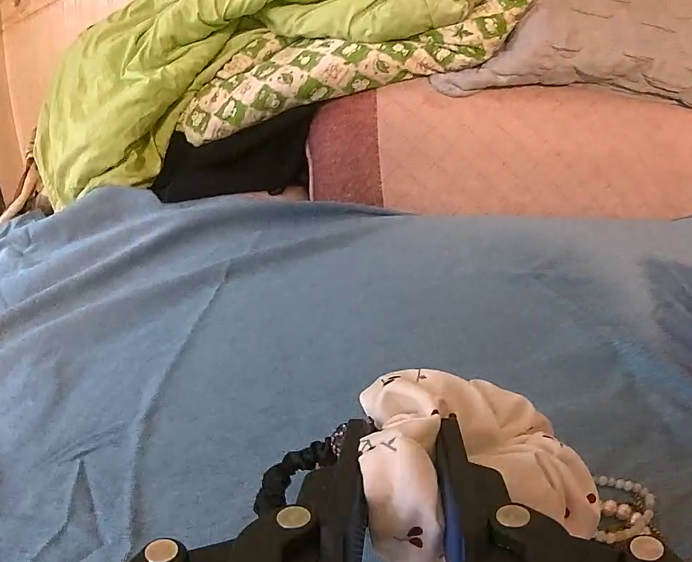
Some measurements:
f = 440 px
Looking at the spot at (533, 367) and the spot at (346, 56), the one further back is the spot at (346, 56).
The camera sees the spot at (653, 387) at a depth of 10.0 inches.
Relative to the camera, the spot at (662, 528) sits at a depth of 6.4 inches.
The image puts the spot at (561, 330) at a depth of 12.7 inches.
In this image, the depth of the spot at (592, 0) is roughly 19.4 inches.
